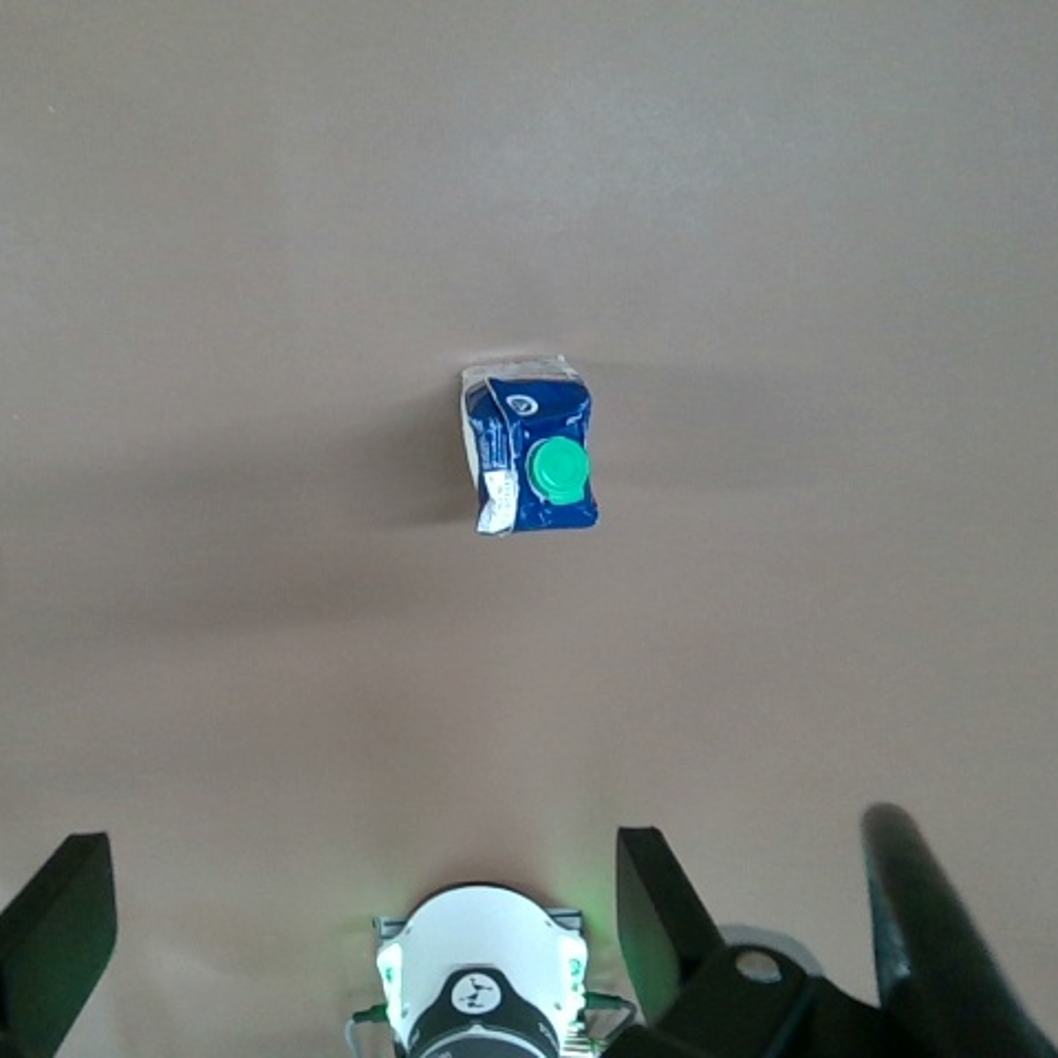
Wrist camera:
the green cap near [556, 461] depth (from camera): 0.44 metres
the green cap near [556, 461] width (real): 0.03 metres
